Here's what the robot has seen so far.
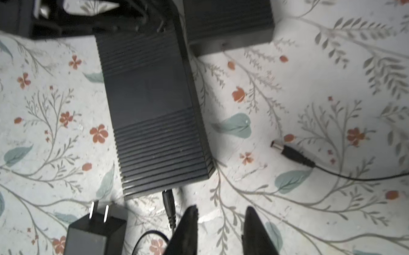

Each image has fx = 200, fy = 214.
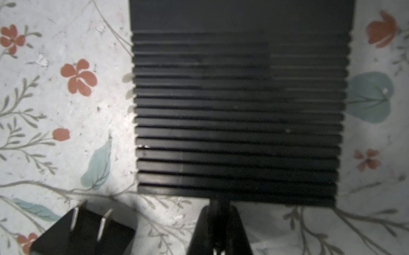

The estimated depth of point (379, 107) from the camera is 8 centimeters.
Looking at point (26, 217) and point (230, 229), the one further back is point (26, 217).
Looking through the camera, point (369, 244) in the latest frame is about 9 centimeters away.
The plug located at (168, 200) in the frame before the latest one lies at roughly 17 centimeters from the camera.
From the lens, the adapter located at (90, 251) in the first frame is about 17 centimeters away.
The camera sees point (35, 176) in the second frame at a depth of 12 centimeters.
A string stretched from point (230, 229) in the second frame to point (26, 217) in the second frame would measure 12 centimeters.
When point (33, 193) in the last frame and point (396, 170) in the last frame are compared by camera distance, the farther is point (33, 193) in the last frame.
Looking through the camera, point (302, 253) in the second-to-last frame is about 16 centimeters away.
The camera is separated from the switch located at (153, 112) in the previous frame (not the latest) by 16 centimeters.
